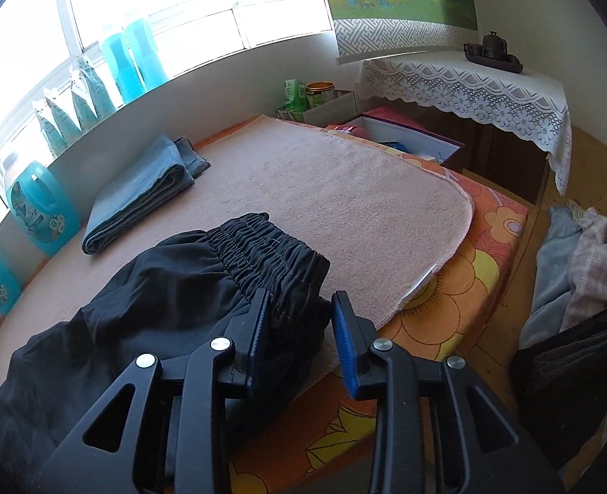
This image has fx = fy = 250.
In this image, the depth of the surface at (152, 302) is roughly 5.8 in.
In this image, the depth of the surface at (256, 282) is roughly 5.3 in.
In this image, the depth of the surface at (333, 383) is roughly 5.3 in.
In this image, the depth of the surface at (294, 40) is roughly 20.1 in.
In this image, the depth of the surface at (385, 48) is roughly 25.0 in.
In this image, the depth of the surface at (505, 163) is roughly 28.3 in.
